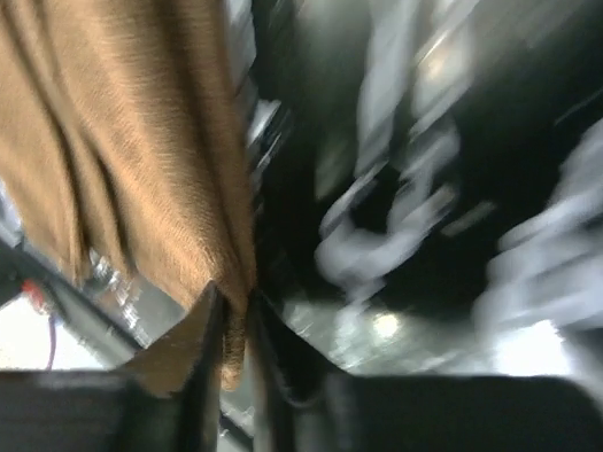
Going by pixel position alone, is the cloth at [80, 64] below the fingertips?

No

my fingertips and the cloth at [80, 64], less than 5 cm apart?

No

